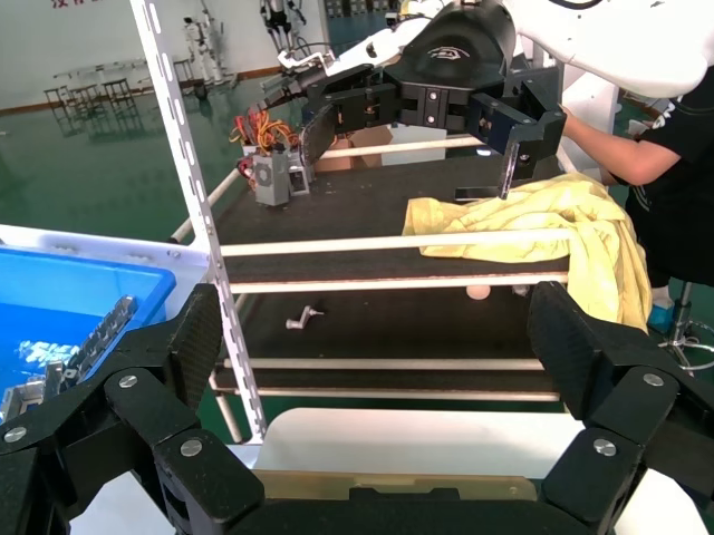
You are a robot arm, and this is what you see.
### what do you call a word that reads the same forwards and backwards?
a palindrome

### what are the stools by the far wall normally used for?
they're normally used for sitting on.

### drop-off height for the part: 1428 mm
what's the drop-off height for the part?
1428 mm

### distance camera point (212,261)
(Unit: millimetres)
~685 mm.

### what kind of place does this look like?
it looks like an indoor robotics lab or workshop with a shiny green floor.

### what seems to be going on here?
a robot handling items at a rack

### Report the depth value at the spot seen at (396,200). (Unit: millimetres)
~1568 mm.

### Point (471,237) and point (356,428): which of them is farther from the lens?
Point (471,237).

